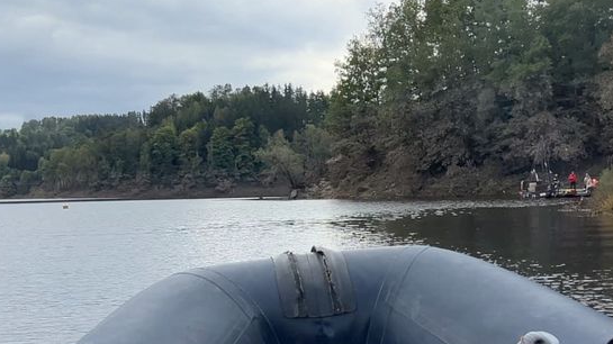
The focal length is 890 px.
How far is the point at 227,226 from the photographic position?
28668 millimetres

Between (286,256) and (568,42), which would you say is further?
(568,42)

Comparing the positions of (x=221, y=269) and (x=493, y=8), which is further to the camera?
(x=493, y=8)

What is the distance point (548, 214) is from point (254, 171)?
47.2 meters

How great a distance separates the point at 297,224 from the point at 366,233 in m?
6.18

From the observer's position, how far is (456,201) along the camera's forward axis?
130 ft

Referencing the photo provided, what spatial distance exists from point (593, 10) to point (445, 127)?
9436 mm

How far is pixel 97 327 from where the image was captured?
340 cm

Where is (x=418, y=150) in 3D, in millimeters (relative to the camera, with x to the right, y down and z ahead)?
(5957, -1135, 47423)

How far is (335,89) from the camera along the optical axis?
54823 millimetres

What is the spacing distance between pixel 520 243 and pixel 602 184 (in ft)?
37.4

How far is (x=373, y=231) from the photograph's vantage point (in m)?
22.8

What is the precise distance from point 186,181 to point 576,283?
6390cm

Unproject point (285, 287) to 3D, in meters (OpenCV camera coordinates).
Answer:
(-0.09, 0.50, 3.85)

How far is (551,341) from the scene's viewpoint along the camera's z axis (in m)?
2.98

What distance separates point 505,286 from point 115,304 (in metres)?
8.33

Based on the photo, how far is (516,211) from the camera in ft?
96.6

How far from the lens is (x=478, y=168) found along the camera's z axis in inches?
1770

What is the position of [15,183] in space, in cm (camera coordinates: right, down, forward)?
(-2100, 90, 6510)

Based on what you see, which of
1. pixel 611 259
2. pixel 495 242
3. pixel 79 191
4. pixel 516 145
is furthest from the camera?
pixel 79 191

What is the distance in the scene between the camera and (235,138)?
76.3 metres

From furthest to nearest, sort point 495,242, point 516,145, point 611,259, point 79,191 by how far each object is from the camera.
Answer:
point 79,191, point 516,145, point 495,242, point 611,259

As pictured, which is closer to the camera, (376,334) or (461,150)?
(376,334)
